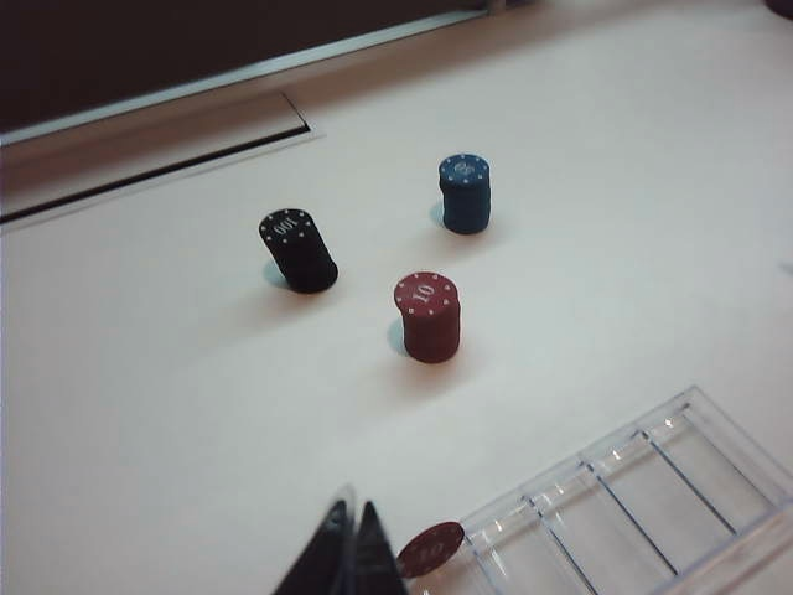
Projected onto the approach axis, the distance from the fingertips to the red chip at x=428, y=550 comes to 0.12 m.
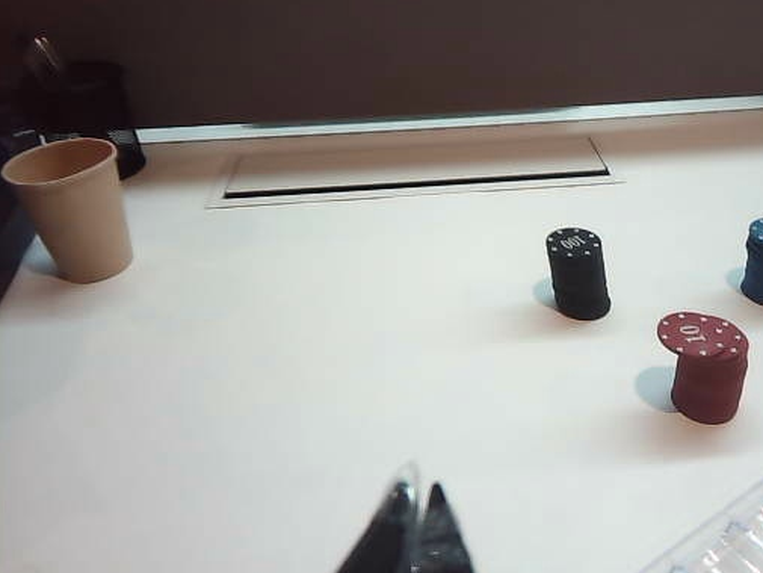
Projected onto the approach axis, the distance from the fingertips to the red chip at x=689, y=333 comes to 0.25 m.
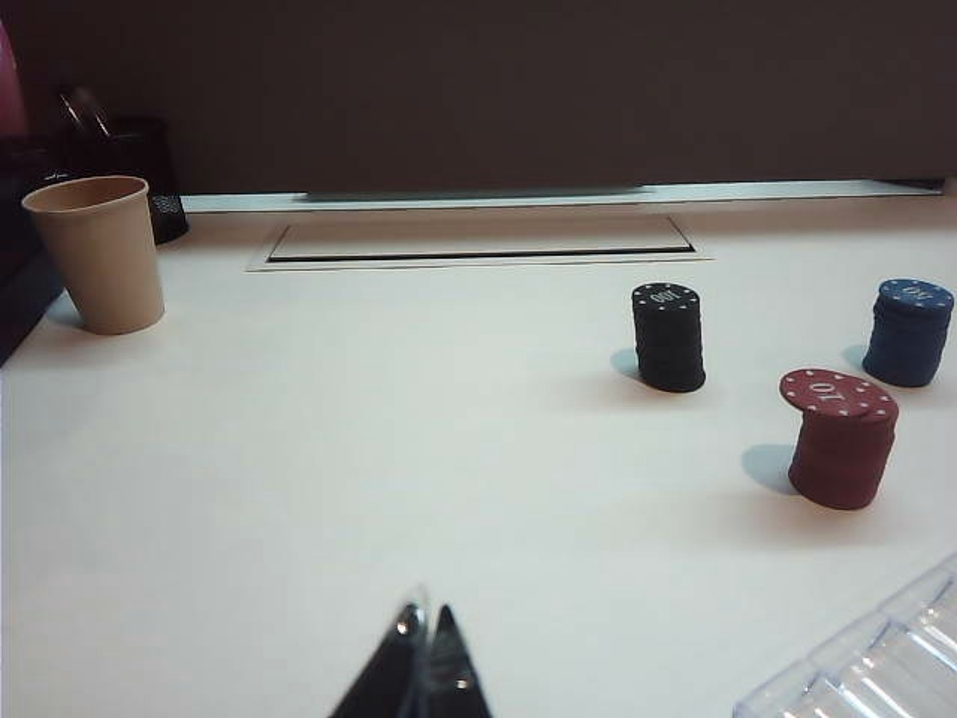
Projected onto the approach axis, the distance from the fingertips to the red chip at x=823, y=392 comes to 0.20 m.
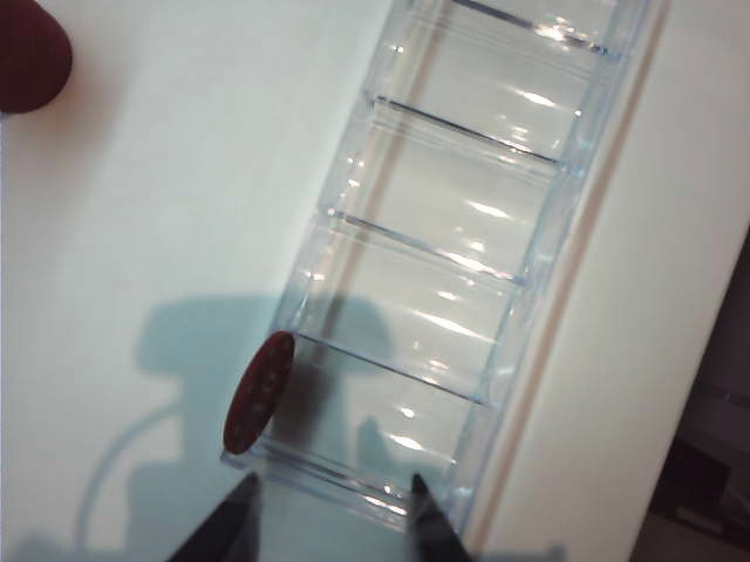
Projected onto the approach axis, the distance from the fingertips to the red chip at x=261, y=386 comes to 0.06 m.
